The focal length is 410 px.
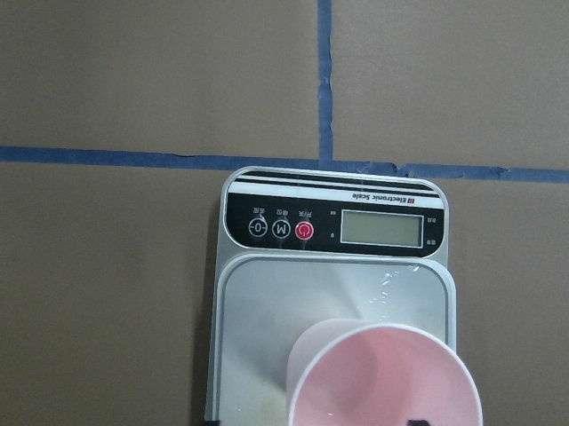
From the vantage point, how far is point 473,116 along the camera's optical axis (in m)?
0.300

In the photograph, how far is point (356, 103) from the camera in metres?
0.291

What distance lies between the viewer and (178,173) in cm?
27.5

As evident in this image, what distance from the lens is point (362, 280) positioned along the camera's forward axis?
0.836ft

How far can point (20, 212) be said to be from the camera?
0.862ft

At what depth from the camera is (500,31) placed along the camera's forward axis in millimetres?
307

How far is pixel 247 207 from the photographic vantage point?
0.259 m

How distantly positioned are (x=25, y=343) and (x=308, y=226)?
19.2cm

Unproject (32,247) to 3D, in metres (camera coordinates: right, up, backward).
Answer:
(-0.160, -0.020, -0.262)

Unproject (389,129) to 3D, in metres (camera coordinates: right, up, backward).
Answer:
(0.074, 0.061, -0.293)

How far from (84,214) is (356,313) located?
0.185 meters

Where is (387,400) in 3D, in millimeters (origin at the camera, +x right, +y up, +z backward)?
(61, -112, -248)

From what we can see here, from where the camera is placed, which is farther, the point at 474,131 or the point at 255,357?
the point at 474,131

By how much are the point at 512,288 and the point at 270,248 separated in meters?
0.178

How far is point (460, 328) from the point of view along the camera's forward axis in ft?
0.948

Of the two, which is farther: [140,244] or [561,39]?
[561,39]

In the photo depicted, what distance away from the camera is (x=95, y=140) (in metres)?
0.271

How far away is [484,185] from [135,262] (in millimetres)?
248

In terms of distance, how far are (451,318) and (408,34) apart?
0.201 meters

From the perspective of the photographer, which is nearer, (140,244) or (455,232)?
(140,244)

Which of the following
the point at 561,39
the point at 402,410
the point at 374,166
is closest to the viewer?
the point at 402,410

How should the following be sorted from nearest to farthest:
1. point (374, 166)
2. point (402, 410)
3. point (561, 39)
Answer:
point (402, 410), point (374, 166), point (561, 39)

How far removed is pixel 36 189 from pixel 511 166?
1.073 ft
